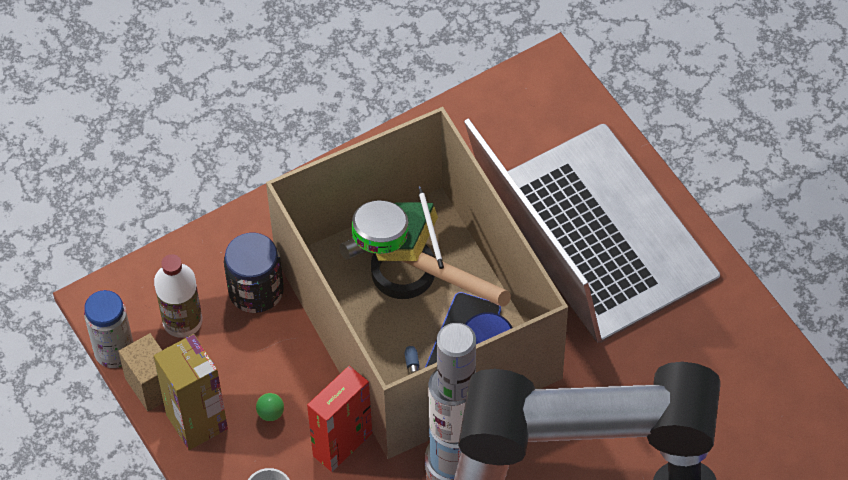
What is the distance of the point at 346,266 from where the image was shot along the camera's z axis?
3873mm

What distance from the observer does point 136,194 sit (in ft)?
15.901

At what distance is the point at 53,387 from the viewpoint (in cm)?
462.2

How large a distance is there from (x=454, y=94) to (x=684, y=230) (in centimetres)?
45.5

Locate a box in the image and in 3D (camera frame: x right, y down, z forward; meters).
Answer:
[191, 391], at (-0.339, 0.221, 3.573)

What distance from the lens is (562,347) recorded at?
144.83 inches

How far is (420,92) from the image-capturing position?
4966mm

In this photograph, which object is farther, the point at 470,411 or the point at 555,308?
the point at 555,308

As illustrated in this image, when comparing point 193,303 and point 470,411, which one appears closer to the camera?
point 470,411

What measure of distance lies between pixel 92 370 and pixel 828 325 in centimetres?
140.0

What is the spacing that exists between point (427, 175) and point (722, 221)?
1.070 meters

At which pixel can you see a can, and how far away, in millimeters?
(455, 360), 3304 millimeters

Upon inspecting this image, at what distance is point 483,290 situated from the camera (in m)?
3.621

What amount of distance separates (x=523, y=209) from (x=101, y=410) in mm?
1214

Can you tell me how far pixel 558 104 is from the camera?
4.035m

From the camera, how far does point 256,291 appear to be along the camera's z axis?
3773mm

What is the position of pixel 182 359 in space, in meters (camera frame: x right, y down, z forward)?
(-0.352, 0.174, 3.574)

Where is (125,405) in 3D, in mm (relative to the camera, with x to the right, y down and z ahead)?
(-456, 253, 3752)

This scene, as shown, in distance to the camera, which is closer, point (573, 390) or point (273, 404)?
point (573, 390)
